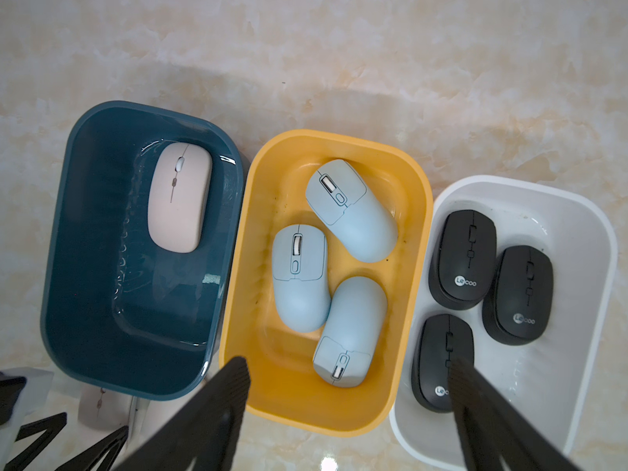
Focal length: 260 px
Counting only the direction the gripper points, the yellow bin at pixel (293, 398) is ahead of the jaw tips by 10.0 centimeters.
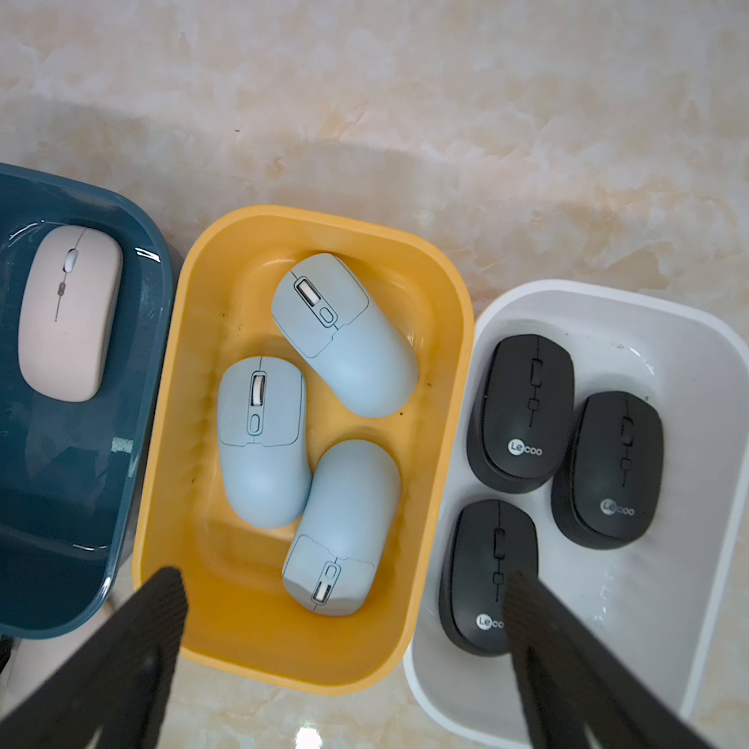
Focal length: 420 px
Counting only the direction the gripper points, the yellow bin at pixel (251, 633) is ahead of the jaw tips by 10.0 centimeters.
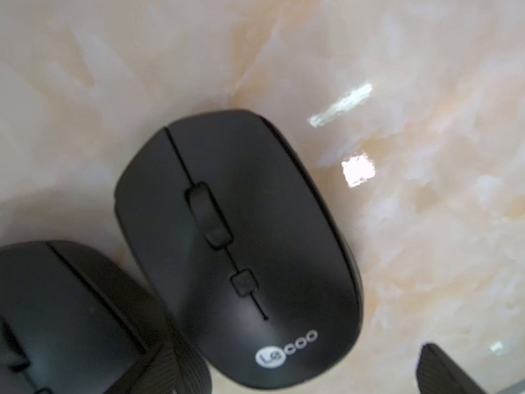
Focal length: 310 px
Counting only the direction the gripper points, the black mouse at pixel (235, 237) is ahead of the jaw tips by 0.5 centimeters.
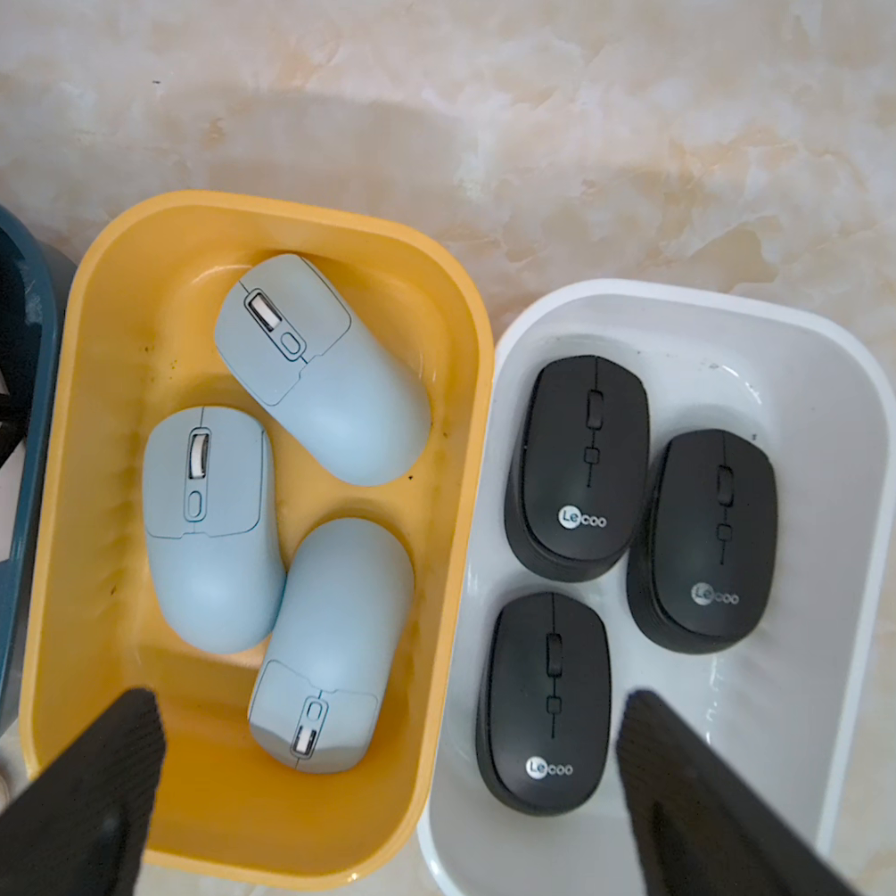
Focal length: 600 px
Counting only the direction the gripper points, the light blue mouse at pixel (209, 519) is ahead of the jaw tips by 14.3 centimeters.
